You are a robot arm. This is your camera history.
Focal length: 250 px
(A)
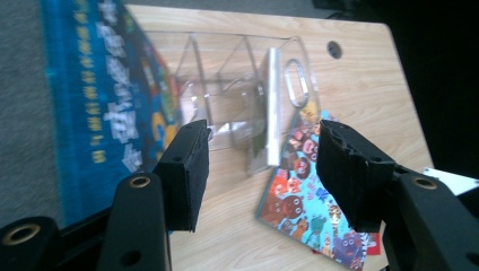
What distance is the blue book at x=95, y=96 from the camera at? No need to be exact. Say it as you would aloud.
Fifteen centimetres.

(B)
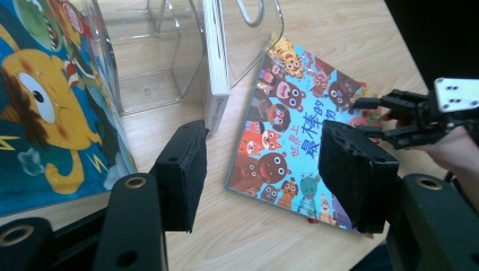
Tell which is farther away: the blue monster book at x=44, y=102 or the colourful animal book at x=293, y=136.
The colourful animal book.

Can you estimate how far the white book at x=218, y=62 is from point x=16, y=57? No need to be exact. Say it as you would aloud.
Fourteen centimetres.

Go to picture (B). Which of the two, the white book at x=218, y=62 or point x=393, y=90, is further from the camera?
Point x=393, y=90.

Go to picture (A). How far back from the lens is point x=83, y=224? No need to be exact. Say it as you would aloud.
Six centimetres.

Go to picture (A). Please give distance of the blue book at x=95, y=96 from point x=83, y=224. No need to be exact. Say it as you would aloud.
Ten centimetres.

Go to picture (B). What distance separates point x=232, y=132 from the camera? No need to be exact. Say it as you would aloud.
Thirty-five centimetres.

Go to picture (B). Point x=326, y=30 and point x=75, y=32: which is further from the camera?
Point x=326, y=30.

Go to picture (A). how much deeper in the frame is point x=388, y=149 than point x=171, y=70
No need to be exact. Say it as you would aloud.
Nineteen centimetres.

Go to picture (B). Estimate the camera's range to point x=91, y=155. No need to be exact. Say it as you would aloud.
Twenty centimetres.

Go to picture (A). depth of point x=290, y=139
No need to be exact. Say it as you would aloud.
Forty-eight centimetres.

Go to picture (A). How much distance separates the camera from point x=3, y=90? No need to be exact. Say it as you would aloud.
Eighty-five centimetres.

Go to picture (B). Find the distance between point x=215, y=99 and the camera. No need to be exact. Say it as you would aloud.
Twenty-two centimetres.

